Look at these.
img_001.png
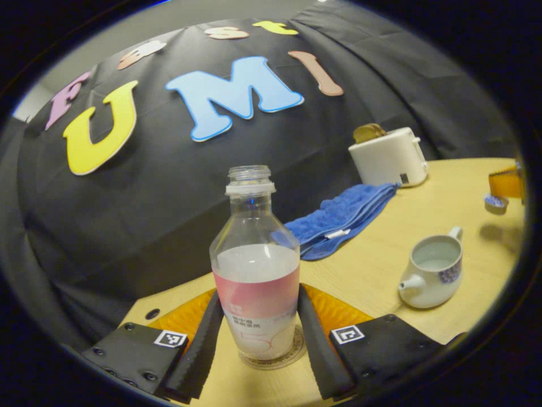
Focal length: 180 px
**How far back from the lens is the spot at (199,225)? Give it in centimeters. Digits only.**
44.9

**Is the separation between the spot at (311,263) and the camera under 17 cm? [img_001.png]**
No

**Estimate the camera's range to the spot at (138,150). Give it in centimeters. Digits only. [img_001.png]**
39.3

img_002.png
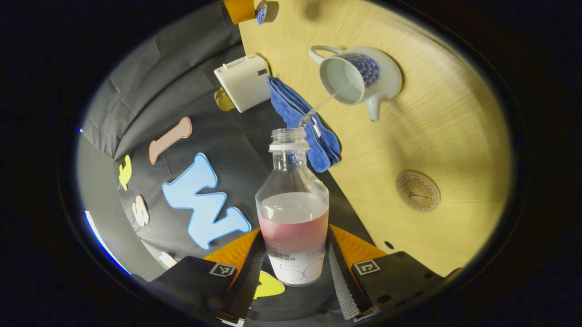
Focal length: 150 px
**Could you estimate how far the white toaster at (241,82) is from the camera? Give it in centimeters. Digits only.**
37.9

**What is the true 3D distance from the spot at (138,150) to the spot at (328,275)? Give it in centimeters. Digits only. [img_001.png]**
57.9

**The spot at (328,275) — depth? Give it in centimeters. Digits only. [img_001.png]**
26.7

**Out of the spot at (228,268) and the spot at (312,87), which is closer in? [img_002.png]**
spot at (228,268)

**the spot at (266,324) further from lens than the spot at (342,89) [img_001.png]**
No

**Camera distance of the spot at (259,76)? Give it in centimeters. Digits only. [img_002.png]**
39.2

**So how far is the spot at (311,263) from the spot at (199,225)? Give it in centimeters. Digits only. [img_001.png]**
30.6

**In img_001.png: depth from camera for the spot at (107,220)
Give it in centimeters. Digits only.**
36.6

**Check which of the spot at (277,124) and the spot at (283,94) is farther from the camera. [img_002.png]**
spot at (277,124)

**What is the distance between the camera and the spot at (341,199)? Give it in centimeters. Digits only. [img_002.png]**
52.5

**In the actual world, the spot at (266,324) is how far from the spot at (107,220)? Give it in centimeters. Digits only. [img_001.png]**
54.8

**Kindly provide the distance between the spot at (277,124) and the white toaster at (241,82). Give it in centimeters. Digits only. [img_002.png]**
22.8

